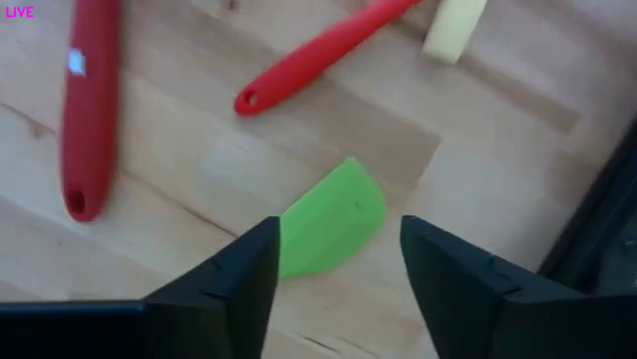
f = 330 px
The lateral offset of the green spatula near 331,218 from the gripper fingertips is 0.1 inches to the left.
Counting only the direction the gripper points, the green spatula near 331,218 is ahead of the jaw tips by 2.2 inches.
